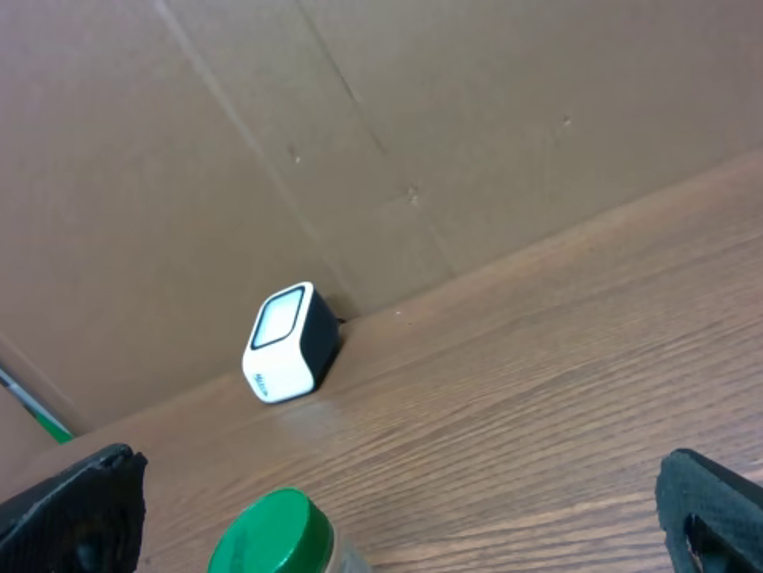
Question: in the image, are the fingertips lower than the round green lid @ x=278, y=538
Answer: no

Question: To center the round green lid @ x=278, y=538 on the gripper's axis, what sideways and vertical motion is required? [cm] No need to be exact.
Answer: 7 to the left and 16 down

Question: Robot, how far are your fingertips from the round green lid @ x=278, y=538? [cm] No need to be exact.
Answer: 21

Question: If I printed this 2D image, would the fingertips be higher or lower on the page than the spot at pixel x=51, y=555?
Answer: higher

